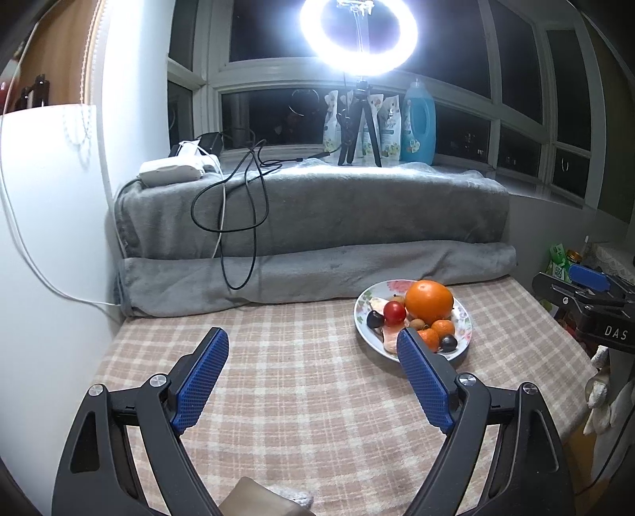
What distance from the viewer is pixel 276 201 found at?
0.38 m

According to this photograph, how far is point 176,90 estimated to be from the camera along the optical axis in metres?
0.65

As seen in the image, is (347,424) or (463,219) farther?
(463,219)

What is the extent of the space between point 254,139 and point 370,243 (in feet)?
2.90

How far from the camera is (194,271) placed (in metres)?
0.39

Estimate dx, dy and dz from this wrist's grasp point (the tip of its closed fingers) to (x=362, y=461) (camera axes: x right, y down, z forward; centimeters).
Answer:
(4.9, 16.1, 4.9)

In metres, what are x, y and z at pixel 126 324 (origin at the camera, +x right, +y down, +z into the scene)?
(-0.338, 0.110, 0.337)

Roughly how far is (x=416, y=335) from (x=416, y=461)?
7.49 inches

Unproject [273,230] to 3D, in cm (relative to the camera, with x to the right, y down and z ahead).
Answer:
(-6.6, -5.5, 40.2)

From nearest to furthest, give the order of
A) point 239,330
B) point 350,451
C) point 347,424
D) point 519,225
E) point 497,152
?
point 350,451 < point 347,424 < point 239,330 < point 519,225 < point 497,152

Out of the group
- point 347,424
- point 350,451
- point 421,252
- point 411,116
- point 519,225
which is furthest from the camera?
point 411,116

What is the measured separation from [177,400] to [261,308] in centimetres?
33.8

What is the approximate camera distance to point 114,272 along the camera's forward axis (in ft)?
1.16

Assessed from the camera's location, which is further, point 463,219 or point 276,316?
point 463,219

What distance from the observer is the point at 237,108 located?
93.6cm

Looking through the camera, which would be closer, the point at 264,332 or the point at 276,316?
the point at 264,332

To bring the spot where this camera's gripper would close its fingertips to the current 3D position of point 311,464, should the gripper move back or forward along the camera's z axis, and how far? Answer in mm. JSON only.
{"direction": "forward", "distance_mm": 50}

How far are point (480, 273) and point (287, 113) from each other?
3.374ft

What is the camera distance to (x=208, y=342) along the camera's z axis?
96 millimetres

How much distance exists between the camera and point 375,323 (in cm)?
31.7

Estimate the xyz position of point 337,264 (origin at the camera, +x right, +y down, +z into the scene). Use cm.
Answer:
(4.0, 0.1, 40.0)

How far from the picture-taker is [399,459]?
176 mm

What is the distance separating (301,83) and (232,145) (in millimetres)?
434

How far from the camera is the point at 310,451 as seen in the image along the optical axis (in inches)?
7.64

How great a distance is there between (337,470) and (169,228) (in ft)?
1.41

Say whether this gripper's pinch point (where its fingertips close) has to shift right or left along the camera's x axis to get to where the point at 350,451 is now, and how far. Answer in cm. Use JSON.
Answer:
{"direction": "right", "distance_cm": 3.8}

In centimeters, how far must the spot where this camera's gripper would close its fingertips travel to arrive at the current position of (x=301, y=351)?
20.7
